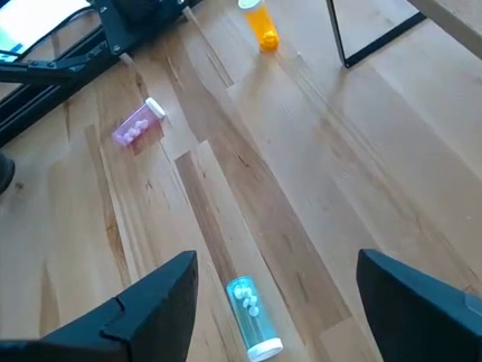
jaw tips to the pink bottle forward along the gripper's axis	13.5 inches.
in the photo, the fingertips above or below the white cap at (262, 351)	Above.
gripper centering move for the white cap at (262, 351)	0.0 inches left / 5.4 inches down.
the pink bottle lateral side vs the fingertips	Left.
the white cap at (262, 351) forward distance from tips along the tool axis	4.4 inches.
